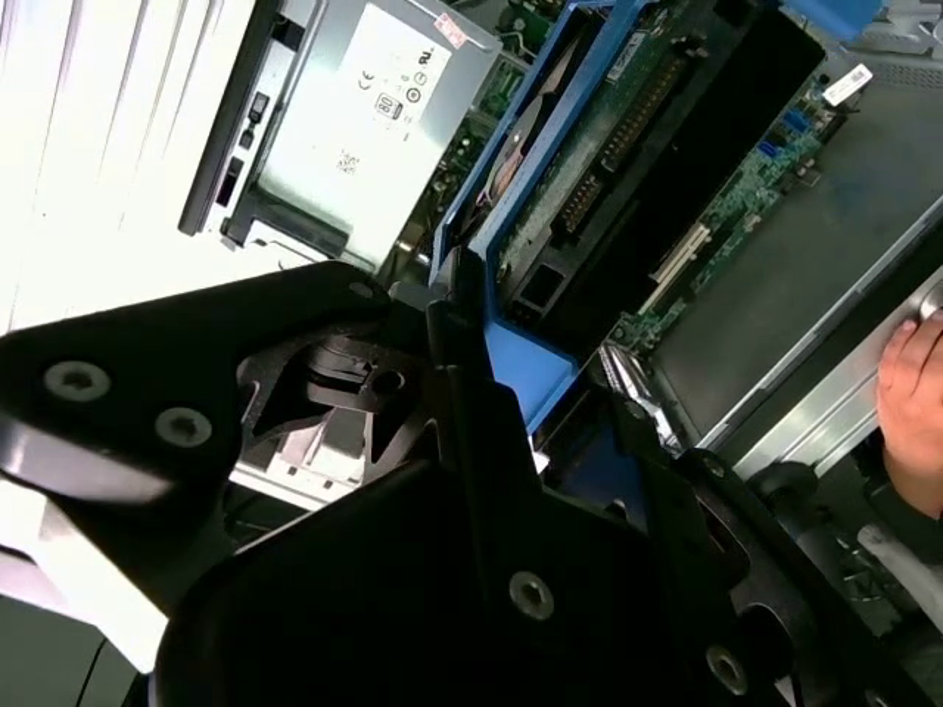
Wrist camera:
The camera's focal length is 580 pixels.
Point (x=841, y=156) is 4 centimeters above the table.
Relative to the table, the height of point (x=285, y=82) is 16 centimeters.
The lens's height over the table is 46 centimeters.
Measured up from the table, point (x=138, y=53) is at 0 centimeters.
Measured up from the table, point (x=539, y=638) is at 42 centimeters.
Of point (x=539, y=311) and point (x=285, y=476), point (x=285, y=476) is lower.
